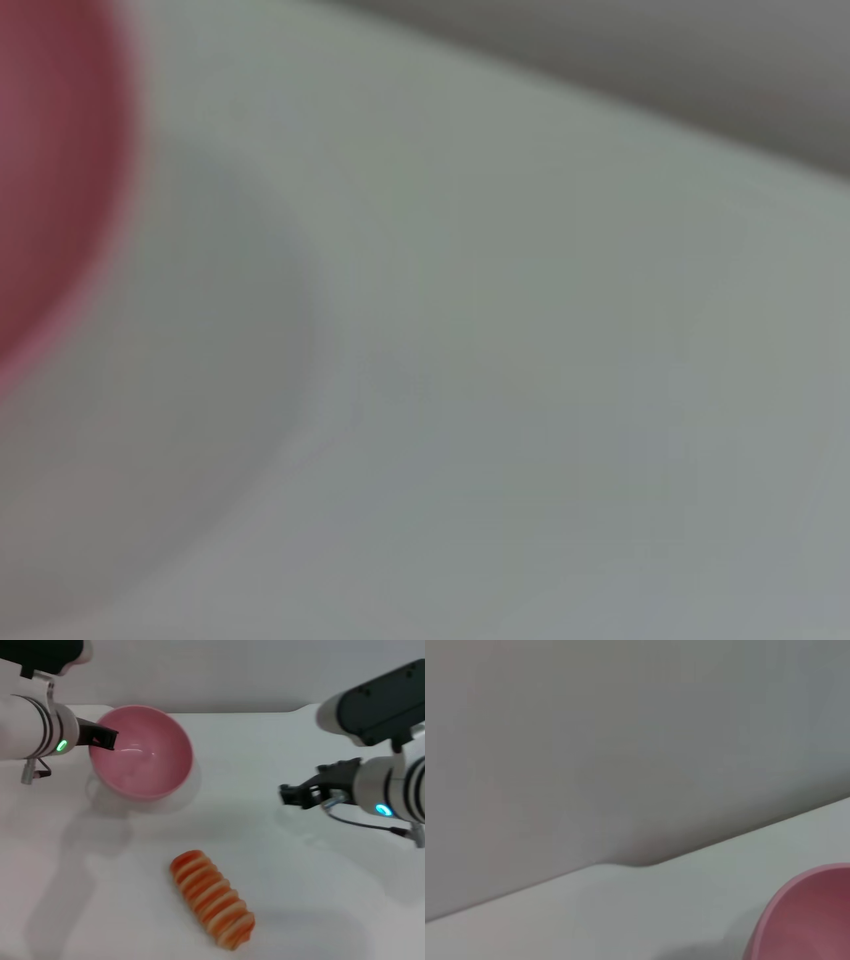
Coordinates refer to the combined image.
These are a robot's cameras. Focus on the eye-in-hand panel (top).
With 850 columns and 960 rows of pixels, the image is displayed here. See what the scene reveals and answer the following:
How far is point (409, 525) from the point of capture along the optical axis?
0.359 metres

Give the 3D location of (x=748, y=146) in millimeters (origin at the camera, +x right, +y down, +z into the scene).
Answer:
(96, -51, 466)

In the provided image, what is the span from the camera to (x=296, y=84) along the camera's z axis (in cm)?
45.1

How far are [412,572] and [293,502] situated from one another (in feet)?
0.105

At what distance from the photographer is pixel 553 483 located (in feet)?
1.210

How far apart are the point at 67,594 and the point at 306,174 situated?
134 mm

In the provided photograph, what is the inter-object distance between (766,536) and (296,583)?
0.106 m

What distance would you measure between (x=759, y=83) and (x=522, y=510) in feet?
0.519

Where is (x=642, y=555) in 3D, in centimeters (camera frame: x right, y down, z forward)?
(4.9, 5.2, 35.8)

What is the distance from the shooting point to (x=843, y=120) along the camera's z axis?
17.64 inches

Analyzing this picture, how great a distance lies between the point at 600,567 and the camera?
355 mm

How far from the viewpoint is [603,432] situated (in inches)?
14.89

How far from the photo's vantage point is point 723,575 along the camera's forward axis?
1.167 ft

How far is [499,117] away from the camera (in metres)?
0.447

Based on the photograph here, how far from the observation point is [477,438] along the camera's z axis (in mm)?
375

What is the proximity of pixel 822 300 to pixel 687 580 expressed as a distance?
9.4 centimetres

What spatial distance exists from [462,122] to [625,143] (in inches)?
1.82

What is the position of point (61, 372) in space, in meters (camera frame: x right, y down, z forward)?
(-0.085, 0.012, 0.380)
